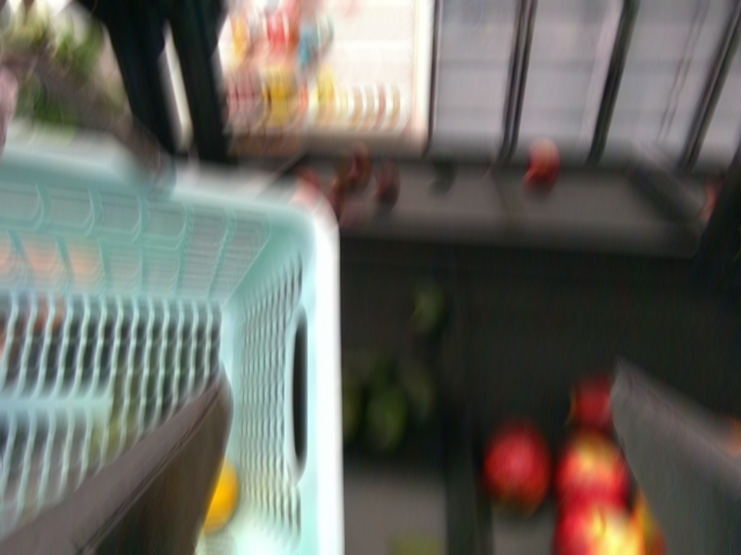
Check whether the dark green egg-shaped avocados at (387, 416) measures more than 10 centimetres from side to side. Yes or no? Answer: no
